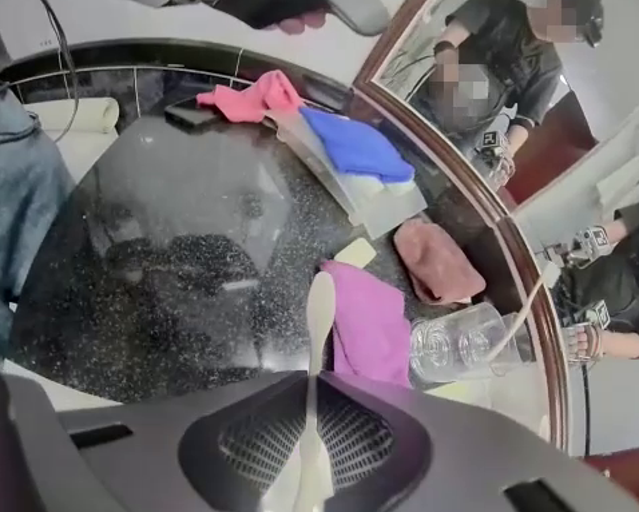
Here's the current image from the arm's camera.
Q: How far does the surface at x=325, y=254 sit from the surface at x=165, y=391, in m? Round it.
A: ~0.20 metres
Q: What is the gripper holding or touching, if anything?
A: A pale, spoon-shaped utensil
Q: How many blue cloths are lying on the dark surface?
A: There is one blue cloth.
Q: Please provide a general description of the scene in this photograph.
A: The photograph shows a dark, speckled, glossy surface with several folded cloths and clear containers along its right side. A wood-framed mirror beside it reflects a person in dark clothing. Part of a person in blue denim is visible at the left edge.
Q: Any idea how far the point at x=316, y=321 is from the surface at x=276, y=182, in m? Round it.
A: ~0.21 metres
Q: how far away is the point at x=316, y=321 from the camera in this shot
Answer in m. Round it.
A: ~0.10 metres
